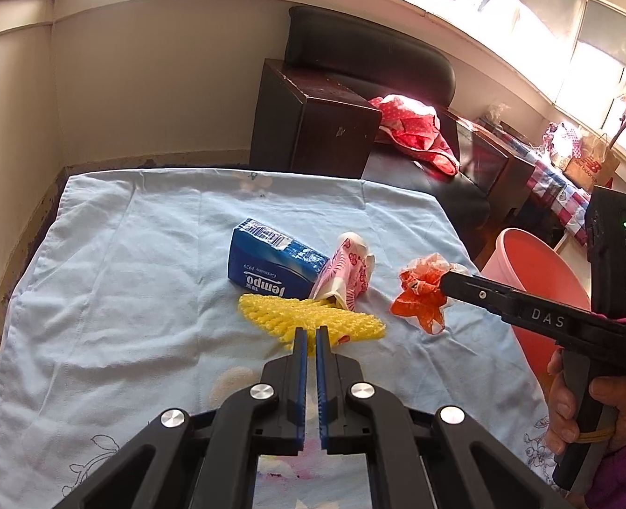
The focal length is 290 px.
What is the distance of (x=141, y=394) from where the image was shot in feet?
0.504

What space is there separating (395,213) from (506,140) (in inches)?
62.57

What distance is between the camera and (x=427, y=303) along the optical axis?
0.212 m

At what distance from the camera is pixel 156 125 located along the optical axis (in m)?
1.035

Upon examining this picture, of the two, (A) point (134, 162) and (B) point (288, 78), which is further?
(A) point (134, 162)

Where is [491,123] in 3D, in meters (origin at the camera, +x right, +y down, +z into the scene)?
(1.164, -0.866, 1.475)

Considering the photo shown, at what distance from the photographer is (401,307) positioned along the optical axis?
220 millimetres

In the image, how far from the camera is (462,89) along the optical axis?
1.329 metres

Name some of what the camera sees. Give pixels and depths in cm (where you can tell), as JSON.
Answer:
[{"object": "pink bin", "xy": [534, 265], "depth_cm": 39.4}, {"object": "yellow foam net", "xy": [296, 316]}, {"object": "blue Tempo tissue pack", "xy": [268, 265], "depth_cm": 21.1}, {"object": "pink flattened paper cup", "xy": [347, 274], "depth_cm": 22.4}]

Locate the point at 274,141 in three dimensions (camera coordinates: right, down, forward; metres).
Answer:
(-0.105, -0.315, 0.756)

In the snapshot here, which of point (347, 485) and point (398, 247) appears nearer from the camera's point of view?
point (347, 485)

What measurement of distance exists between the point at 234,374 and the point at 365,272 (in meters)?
0.142

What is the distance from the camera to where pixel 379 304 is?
26.1 centimetres

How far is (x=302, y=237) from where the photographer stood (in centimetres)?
30.5

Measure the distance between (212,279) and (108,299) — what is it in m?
0.096

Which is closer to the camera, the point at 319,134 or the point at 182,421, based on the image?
the point at 182,421

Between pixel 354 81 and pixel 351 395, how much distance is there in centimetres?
113.5

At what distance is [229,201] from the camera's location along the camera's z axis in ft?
1.035
